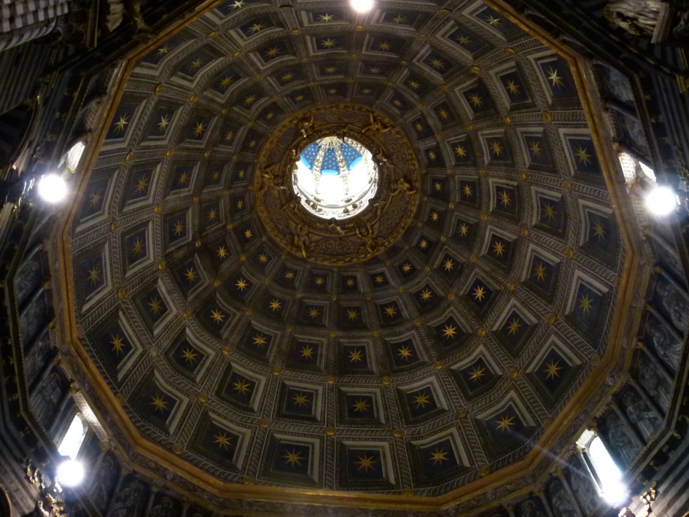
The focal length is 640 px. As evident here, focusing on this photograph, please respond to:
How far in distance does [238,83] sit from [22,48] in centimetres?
1365

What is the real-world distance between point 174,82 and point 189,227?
7.05 metres

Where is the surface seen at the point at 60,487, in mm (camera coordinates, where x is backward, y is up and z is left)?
(-17688, -6298, 7805)

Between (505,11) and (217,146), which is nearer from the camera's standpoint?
(505,11)

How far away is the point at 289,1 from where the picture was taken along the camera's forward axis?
68.4ft

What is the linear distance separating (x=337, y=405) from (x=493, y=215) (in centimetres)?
1084

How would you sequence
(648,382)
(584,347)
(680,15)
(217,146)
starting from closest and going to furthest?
(680,15) < (648,382) < (584,347) < (217,146)

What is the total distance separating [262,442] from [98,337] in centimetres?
778

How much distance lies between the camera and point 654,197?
58.8ft

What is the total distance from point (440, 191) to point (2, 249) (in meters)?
19.9

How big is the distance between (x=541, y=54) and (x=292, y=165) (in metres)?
13.5

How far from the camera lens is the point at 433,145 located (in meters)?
29.5

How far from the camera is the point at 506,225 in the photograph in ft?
92.3

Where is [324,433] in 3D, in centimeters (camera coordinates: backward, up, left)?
(-2689, -729, 85)

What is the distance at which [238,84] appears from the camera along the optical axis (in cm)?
2590

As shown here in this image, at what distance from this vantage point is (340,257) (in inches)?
1254

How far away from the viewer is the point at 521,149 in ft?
85.8

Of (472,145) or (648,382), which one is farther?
(472,145)

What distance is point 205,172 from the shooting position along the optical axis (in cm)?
2800

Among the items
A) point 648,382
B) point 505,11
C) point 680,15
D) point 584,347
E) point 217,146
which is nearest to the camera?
point 680,15

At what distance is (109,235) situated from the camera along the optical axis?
23.7m

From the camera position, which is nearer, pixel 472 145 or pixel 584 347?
pixel 584 347

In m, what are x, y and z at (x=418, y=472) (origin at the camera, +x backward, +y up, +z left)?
(-25.23, -8.36, -2.90)
